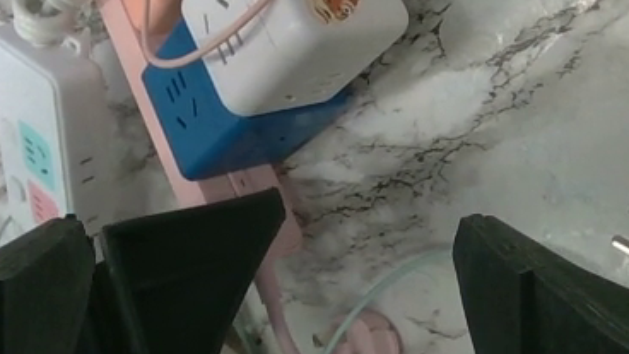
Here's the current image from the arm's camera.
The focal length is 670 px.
> Suppose a light puff of air blows the white plug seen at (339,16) slightly toward the camera's right. Do the white plug and the white power strip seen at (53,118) end up closer together or further apart?
A: further apart B: closer together
A
> If the white plug and the white power strip were towed in a line straight toward the camera, would the white plug be in front?
A: yes B: no
A
> If the white power strip and the white plug were packed into a tray keeping their left-to-right order from the photo, which end would the white plug go in, left or right?
A: right B: left
A
> Reading the picture as a north-up map, is the white power strip further south than the white plug?
A: yes B: no
A
> With fake shallow focus locked on the nearest part of the scene, which of the white plug or the white power strip would look softer?
A: the white plug B: the white power strip
B
